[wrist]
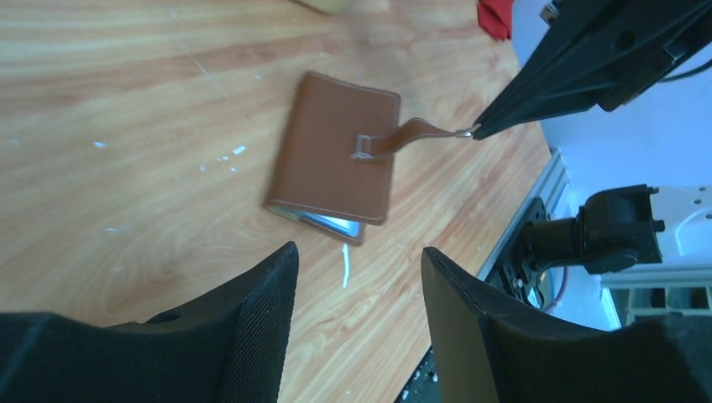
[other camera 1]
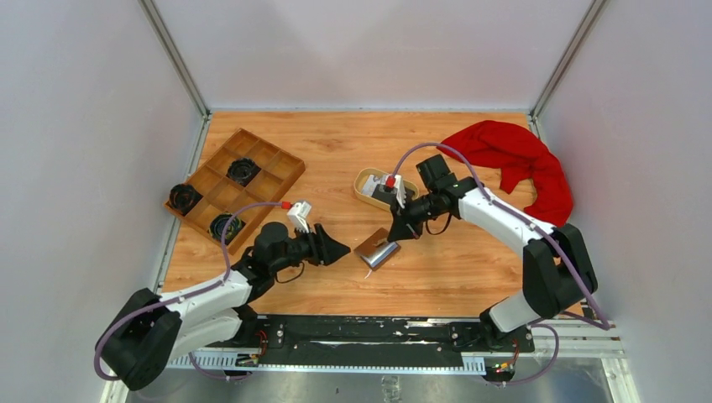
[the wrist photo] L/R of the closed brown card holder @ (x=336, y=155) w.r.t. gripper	left
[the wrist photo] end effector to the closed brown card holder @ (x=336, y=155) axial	9.0cm
